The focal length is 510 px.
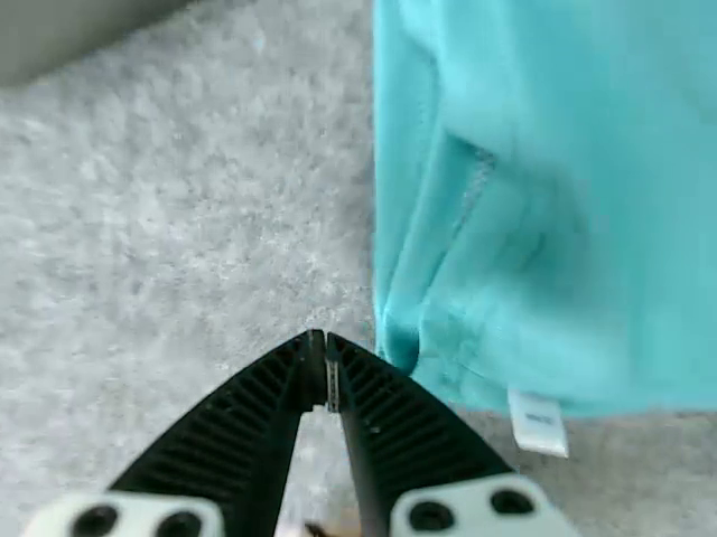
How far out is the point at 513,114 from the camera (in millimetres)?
121

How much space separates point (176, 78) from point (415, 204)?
0.064 metres

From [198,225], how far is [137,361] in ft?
0.176

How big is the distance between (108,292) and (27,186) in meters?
0.035

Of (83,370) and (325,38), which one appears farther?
(83,370)

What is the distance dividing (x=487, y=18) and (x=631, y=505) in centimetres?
18.6

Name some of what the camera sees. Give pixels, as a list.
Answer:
- small white tag (539, 421)

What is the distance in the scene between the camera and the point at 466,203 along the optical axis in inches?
5.12

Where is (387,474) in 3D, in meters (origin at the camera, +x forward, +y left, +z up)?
(0.083, -0.007, -0.035)

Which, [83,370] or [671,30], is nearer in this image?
[671,30]

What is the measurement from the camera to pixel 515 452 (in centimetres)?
17.9

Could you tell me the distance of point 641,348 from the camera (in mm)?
141

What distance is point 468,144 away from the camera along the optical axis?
0.407 ft

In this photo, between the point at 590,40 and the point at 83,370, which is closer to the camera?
the point at 590,40

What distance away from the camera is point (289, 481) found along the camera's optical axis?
0.603ft

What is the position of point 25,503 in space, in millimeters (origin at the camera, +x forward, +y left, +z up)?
(194, 122, -93)

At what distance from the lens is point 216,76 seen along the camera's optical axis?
0.388 ft

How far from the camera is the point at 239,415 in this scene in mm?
97
